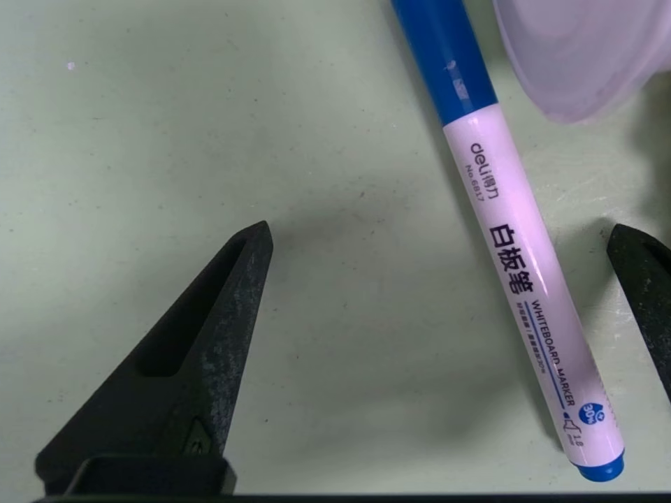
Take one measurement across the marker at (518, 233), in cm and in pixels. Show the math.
Actual size ≈ 1.5 cm
Edges: (487, 245), (544, 223)
Apparent size = √((544 - 487)² + (245 - 223)²) = 61 px
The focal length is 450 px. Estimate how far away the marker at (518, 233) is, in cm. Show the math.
Distance = focal length × actual size / apparent size = 450 × 1.5 / 61 = 11.1 cm
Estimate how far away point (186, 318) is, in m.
0.087
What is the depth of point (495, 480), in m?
0.141
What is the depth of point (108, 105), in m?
0.126
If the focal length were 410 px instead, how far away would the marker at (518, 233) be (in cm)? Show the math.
Distance = focal length × actual size / apparent size = 410 × 1.5 / 61 = 10.1 cm
